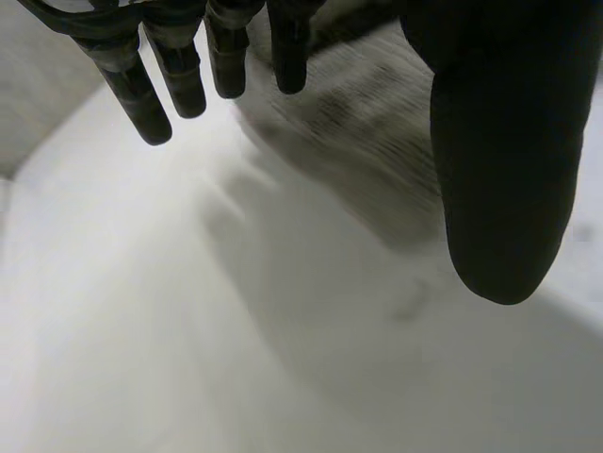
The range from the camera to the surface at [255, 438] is 13.0 cm.
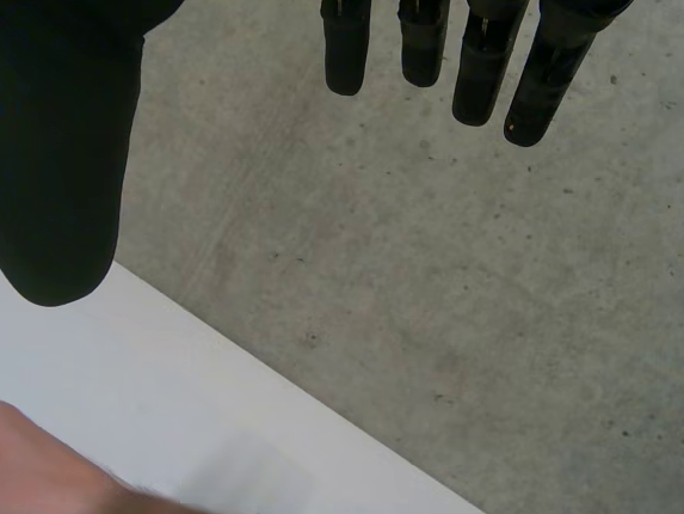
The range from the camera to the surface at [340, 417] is 70.4 cm.
